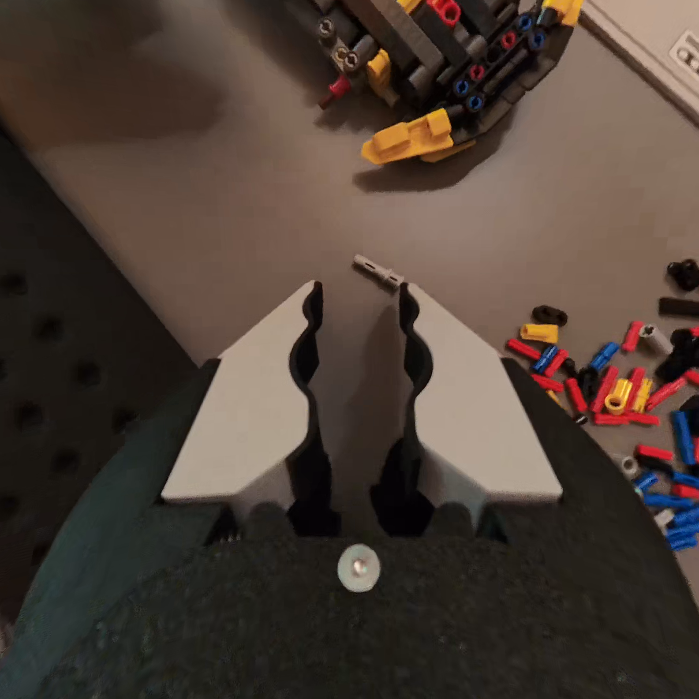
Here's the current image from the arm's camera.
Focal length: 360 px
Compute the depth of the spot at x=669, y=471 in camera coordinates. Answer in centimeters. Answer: 16.3 cm
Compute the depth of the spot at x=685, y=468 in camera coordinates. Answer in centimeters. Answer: 16.8 cm
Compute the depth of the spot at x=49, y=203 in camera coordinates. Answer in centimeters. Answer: 14.8 cm
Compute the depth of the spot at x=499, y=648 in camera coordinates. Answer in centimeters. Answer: 4.5 cm
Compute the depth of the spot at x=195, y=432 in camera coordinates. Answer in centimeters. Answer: 7.7 cm
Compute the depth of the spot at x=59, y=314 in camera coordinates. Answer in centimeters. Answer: 13.8 cm
